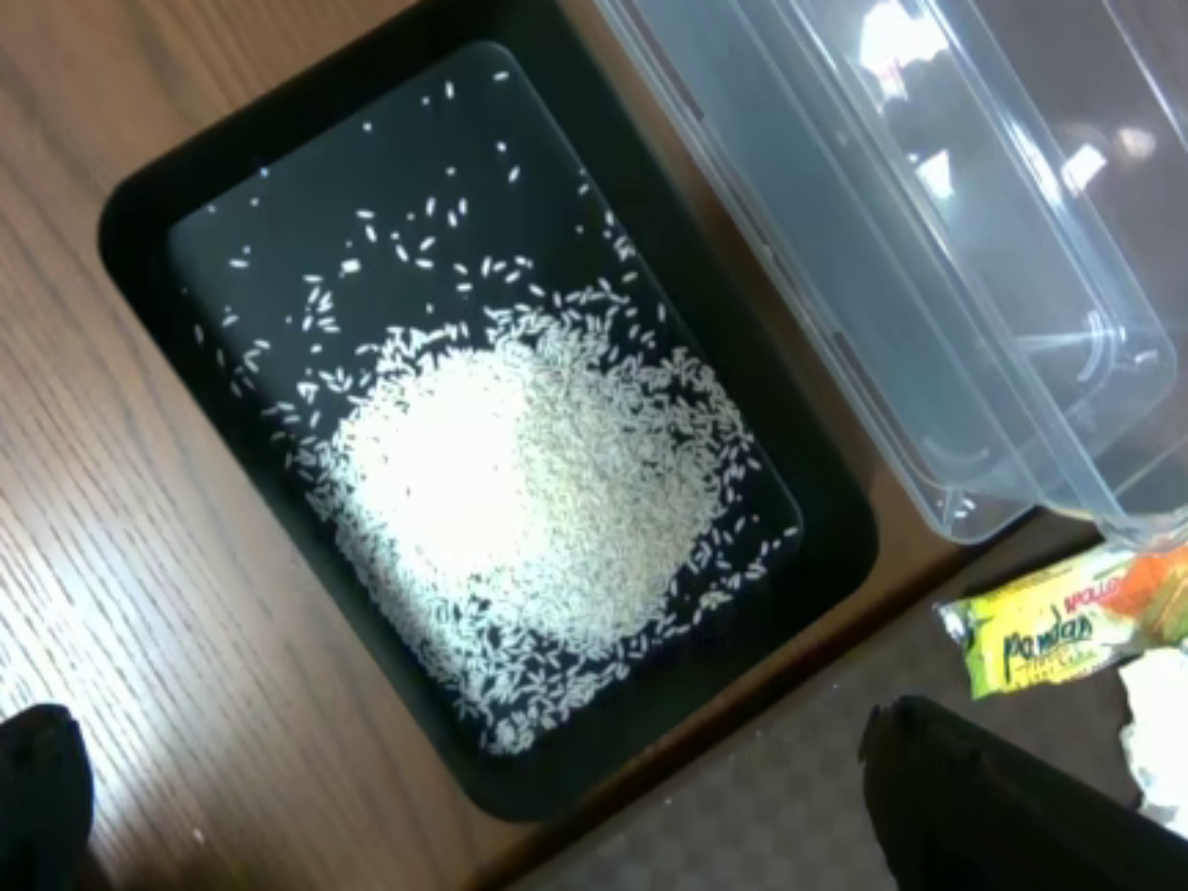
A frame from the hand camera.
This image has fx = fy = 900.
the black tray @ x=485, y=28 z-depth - 35cm.
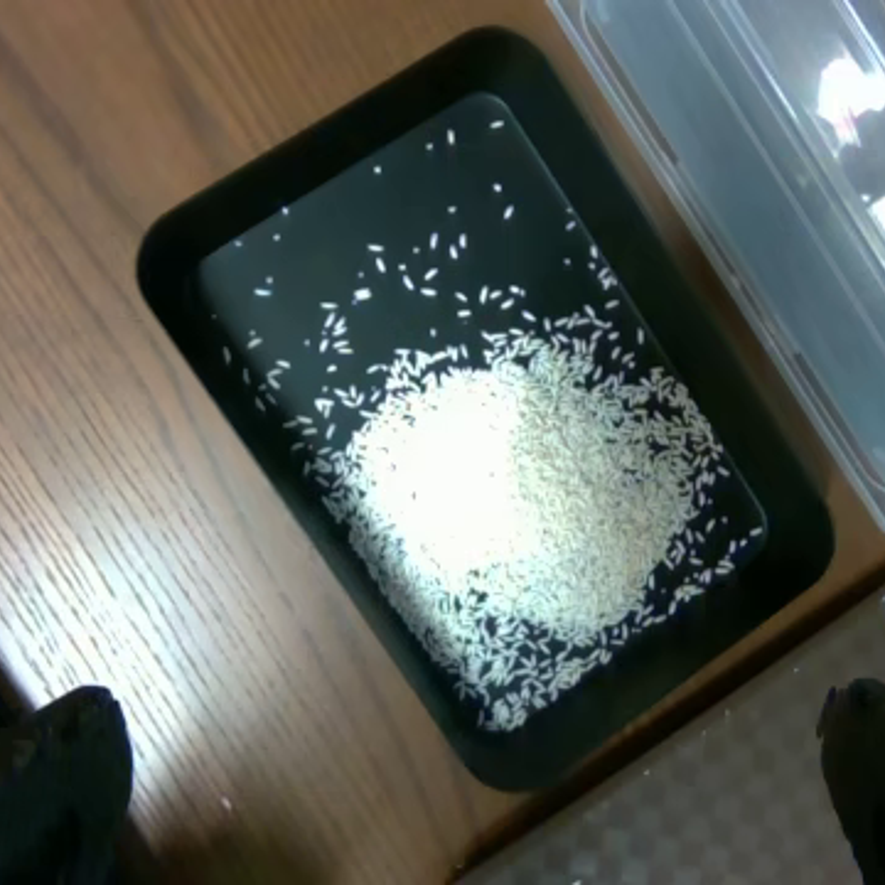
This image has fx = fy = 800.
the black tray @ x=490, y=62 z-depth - 34cm.
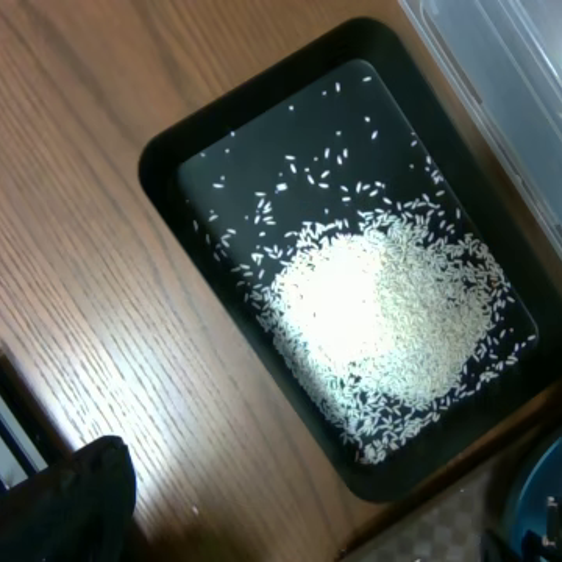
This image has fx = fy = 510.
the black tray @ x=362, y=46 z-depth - 35cm.
